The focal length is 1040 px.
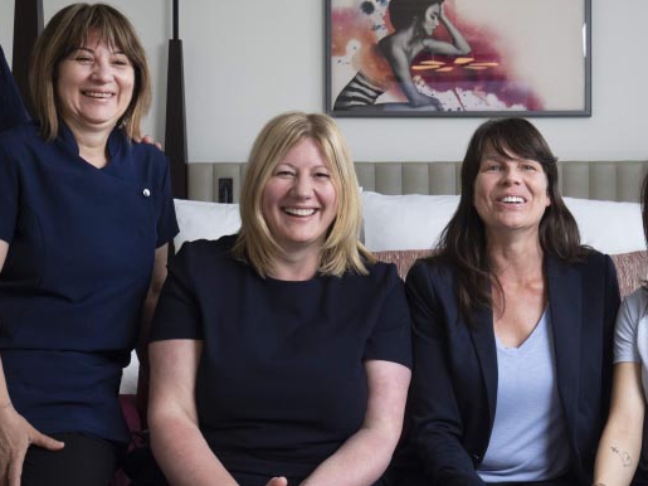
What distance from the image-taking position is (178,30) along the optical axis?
4.26 m

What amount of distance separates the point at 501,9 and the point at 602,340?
2.44 meters

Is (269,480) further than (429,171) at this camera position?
No

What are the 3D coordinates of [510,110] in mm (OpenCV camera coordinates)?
(756, -540, 4172)

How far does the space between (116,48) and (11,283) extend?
46 cm

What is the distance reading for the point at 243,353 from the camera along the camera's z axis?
1893 millimetres

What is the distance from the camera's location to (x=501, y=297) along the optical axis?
79.9 inches

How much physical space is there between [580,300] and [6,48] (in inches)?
124

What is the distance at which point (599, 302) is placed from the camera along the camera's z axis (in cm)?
200

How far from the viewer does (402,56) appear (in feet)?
13.8

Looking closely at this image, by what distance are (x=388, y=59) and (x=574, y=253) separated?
2306 mm

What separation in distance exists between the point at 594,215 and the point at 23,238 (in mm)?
1973

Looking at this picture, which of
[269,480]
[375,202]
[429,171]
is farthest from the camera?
[429,171]

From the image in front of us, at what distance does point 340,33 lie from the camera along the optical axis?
4.23 meters

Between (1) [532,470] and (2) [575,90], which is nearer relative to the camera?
(1) [532,470]

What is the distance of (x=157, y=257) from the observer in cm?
213

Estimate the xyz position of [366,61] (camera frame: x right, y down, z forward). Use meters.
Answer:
(0.18, -0.74, 4.23)

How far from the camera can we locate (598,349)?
6.44 ft

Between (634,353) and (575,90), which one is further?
(575,90)

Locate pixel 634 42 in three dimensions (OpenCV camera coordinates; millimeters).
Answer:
(1254, -813, 4098)

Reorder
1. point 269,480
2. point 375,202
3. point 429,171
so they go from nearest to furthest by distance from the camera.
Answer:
point 269,480, point 375,202, point 429,171

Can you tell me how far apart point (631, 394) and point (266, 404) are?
671 millimetres

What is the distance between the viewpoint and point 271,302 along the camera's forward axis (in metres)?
1.95
